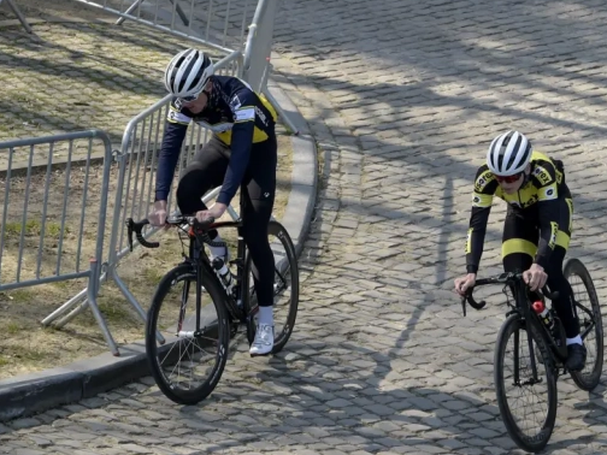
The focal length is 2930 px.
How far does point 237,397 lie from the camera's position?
16410 mm

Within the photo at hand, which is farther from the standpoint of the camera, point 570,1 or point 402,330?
point 570,1

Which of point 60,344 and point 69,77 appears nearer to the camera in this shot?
point 60,344

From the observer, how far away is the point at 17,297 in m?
18.1

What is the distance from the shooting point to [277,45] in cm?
2817

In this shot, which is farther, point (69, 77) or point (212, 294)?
point (69, 77)

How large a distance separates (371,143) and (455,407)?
7925 mm

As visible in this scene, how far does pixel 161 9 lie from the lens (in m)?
29.4

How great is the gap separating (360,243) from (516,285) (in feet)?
17.6

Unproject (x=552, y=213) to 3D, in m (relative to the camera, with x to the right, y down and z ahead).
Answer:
(1.33, -0.07, 15.68)

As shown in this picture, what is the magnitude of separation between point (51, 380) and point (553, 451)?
8.94ft

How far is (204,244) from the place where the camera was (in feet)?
53.6

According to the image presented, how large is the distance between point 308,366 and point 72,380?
1.82 meters

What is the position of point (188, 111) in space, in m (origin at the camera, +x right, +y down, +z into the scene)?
(-0.64, -0.64, 16.21)

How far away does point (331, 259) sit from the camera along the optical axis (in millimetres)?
20272

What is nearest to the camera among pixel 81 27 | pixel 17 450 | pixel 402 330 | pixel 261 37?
pixel 17 450

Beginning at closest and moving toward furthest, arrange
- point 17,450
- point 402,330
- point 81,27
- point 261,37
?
point 17,450, point 402,330, point 261,37, point 81,27

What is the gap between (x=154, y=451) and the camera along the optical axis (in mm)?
15008

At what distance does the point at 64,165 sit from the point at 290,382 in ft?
15.3

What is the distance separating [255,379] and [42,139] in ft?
6.60

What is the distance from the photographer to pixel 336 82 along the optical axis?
87.4 feet

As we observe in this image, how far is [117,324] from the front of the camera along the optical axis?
58.1 feet

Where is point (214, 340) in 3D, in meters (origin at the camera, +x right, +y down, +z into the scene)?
(-0.50, 0.63, 16.50)
